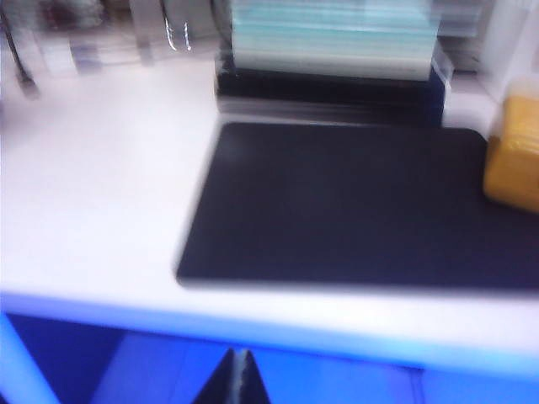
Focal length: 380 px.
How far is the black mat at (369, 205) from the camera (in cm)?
34.2
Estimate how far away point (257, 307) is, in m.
0.258
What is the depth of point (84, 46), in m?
0.724
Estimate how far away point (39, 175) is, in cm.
37.7
